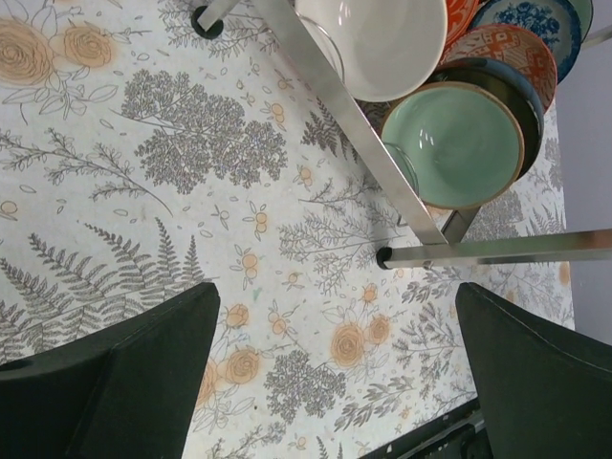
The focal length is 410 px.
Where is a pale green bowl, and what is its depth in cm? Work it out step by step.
Pixel: (454, 129)
Endpoints: (422, 87), (493, 198)
Size in the image = √((493 − 422)² + (198 − 87)²) = 132 px
Real size ≈ 11.5 cm
Depth = focal length × real size ÷ size in the image = 410 × 11.5 ÷ 132 = 35.7 cm
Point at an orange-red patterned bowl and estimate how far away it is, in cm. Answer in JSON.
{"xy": [499, 42], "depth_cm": 35.4}
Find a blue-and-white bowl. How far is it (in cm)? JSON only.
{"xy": [547, 18], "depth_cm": 42.2}
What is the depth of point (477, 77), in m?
0.316
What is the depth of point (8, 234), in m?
0.236
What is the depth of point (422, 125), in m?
0.362
